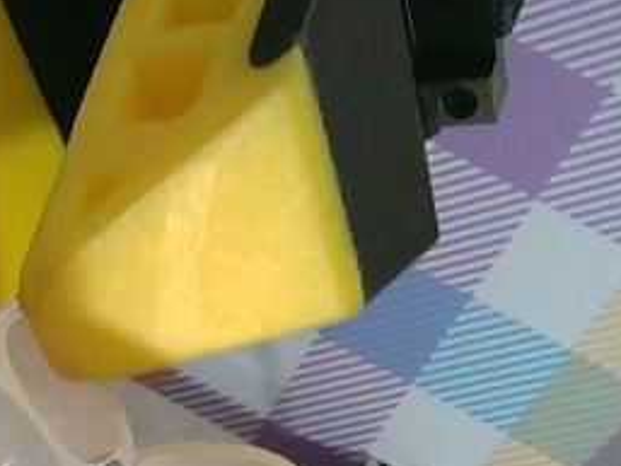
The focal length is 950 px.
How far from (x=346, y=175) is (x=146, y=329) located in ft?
0.093

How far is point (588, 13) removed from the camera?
27.13 inches

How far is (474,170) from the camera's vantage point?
72.7 centimetres

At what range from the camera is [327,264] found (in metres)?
0.109

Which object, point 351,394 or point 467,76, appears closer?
point 467,76

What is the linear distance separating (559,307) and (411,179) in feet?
2.132

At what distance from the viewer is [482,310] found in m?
0.758

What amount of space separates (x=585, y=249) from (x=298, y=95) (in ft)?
2.200

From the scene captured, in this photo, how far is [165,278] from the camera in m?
0.099

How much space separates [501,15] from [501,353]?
63.8cm

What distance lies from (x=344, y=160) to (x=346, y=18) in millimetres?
16

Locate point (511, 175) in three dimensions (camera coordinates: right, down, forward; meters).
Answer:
(0.144, -0.040, 0.726)

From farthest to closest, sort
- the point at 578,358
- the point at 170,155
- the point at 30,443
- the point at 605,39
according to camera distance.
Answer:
the point at 578,358 → the point at 605,39 → the point at 170,155 → the point at 30,443

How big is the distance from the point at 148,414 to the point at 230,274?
0.614 m

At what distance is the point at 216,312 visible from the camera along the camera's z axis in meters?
0.104

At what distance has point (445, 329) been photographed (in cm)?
76.5

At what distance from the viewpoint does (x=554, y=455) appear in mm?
789

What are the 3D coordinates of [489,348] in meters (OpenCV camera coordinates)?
(0.140, 0.093, 0.767)

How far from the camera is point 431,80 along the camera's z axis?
16.5cm

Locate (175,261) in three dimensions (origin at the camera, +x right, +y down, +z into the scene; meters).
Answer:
(-0.014, 0.003, 0.099)

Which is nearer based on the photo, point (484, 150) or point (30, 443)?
point (30, 443)

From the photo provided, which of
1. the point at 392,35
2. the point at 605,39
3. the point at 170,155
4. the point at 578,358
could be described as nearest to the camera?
the point at 170,155
